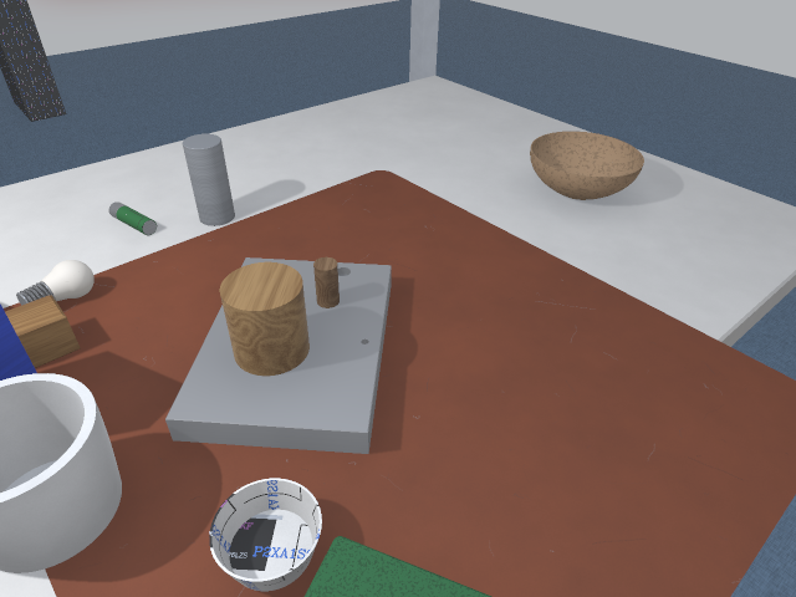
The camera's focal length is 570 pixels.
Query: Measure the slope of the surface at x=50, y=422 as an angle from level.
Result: 86 degrees
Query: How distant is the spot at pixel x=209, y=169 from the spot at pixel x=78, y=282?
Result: 136mm
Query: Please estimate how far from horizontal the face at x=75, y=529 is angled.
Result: 85 degrees
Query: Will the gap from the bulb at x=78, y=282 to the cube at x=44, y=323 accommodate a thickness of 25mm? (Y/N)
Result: N
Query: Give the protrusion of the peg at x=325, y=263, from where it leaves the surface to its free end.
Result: 31mm
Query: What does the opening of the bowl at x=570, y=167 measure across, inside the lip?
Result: 102mm
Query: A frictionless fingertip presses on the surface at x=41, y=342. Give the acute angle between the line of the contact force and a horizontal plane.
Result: 0 degrees
